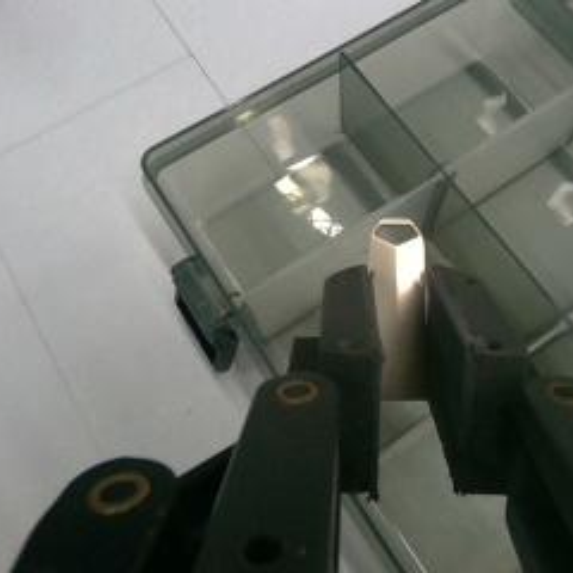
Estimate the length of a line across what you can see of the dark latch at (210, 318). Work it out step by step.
Physical span ~ 3.0 cm
Edges: (179, 262), (233, 360)
Apparent span = sqrt((233 - 179)**2 + (360 - 262)**2) = 112 px
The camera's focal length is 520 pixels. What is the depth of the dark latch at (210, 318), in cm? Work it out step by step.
Depth = focal length * physical span / apparent span = 520 * 3.0 / 112 = 13.9 cm
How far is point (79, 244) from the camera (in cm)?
17.2
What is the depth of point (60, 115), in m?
0.188
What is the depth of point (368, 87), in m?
0.142
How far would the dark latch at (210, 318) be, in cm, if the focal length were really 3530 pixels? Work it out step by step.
Depth = focal length * physical span / apparent span = 3530 * 3.0 / 112 = 94.6 cm
